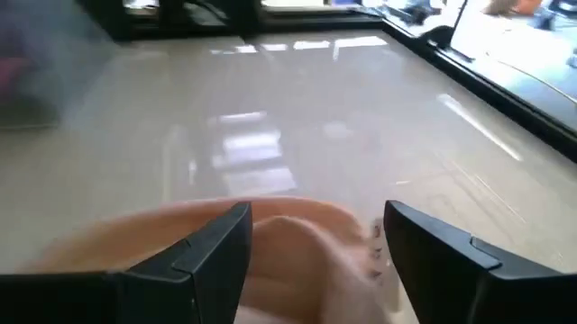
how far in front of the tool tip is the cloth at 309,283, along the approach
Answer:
About 3.1cm along the axis.
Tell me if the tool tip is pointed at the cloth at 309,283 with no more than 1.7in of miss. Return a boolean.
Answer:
False
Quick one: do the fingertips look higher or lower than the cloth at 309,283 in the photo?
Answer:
The fingertips are higher in the photo.
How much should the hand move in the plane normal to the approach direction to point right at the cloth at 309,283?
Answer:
Move 0.2cm to the left and 6.2cm down.
